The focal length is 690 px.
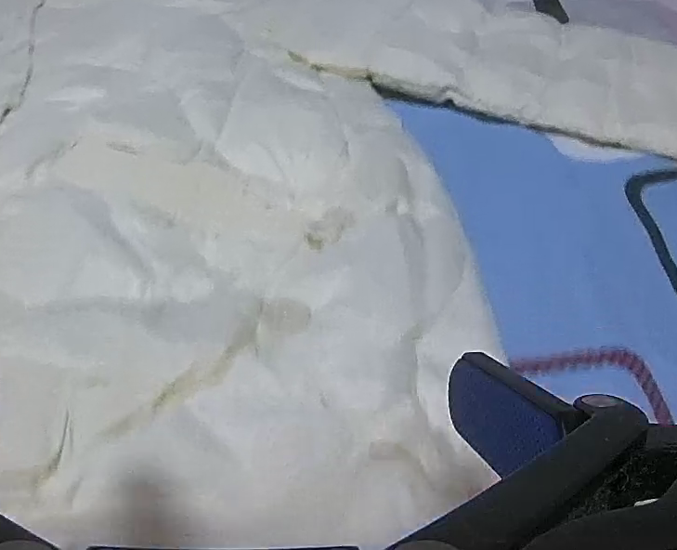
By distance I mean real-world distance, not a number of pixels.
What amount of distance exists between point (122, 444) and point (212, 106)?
0.723ft

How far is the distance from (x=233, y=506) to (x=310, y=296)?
0.096 metres

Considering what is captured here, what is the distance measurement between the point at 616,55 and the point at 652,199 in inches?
5.83

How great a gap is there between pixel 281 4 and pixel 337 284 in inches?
11.26

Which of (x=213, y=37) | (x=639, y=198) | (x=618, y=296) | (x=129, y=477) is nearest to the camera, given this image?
(x=129, y=477)

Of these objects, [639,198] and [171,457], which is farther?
[639,198]

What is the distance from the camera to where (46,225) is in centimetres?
29.3

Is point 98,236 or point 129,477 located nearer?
point 129,477

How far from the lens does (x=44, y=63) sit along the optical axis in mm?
428

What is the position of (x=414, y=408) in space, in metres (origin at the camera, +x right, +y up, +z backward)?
(0.029, -0.049, -0.252)

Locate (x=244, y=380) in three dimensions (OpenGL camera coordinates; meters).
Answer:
(-0.034, -0.039, -0.251)

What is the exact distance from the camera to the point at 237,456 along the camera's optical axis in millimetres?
232

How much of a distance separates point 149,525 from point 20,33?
1.329ft

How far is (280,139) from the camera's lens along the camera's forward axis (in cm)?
36.5

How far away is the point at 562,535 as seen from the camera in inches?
2.49

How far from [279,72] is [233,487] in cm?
27.4

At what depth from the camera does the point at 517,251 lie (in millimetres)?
349

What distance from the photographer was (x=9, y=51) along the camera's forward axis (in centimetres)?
44.0

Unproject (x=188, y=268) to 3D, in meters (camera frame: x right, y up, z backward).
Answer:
(-0.066, 0.003, -0.301)

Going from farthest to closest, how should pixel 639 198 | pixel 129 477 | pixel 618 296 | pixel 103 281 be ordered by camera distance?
pixel 639 198 > pixel 618 296 > pixel 103 281 > pixel 129 477

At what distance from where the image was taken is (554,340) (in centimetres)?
31.0

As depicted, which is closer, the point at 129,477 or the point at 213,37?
the point at 129,477

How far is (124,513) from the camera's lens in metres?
0.217
